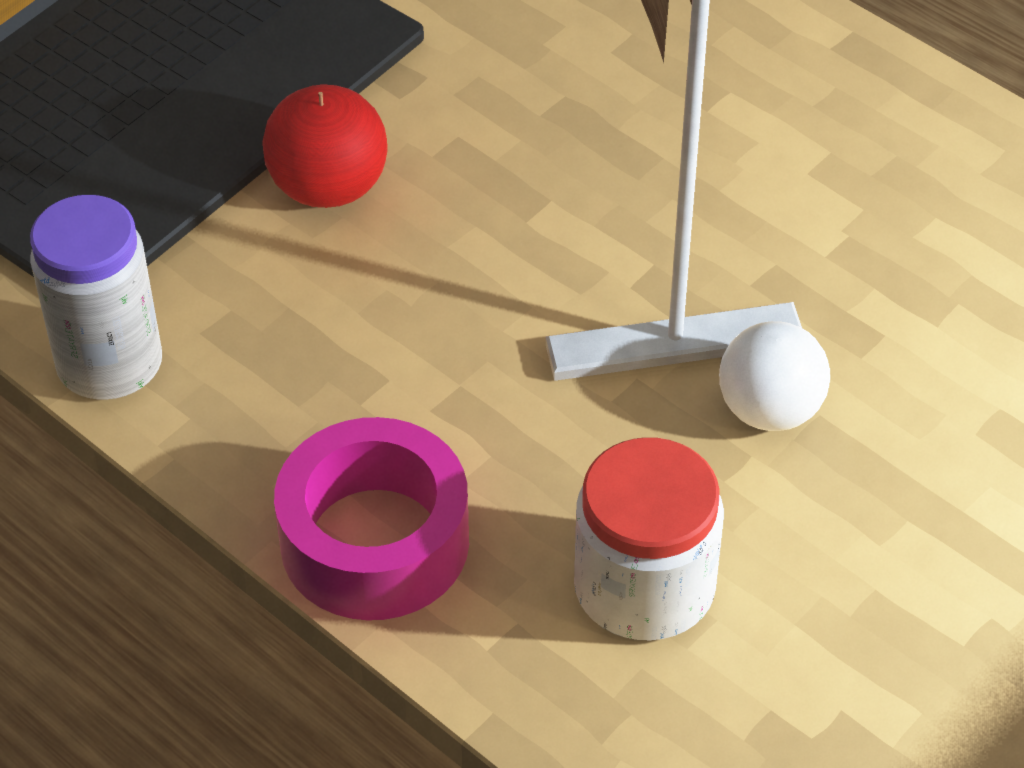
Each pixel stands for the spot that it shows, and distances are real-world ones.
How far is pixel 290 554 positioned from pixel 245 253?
0.880 feet

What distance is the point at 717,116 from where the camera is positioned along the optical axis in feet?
5.40

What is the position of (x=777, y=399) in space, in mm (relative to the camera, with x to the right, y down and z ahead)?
(158, 9, 1427)

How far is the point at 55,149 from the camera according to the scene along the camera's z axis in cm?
161.0

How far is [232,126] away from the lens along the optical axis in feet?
5.33

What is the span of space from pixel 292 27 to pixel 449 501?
0.46 meters

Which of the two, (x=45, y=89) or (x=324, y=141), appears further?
(x=45, y=89)

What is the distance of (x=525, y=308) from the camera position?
153.6 centimetres

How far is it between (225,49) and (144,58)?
0.06m

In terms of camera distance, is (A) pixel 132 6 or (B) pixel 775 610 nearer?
(B) pixel 775 610

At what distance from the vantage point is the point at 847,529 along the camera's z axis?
1425 mm

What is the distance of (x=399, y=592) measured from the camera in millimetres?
1368

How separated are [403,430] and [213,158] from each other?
11.63 inches

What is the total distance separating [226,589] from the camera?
2.38 m

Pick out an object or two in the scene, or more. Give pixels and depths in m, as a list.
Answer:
- jar [95,296]: 1.409 m
- ball [774,376]: 1.423 m

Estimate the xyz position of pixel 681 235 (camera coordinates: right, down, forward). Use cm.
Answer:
(10.1, -8.8, 142.9)

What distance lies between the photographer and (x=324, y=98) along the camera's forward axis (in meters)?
1.55

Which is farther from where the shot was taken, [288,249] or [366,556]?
[288,249]
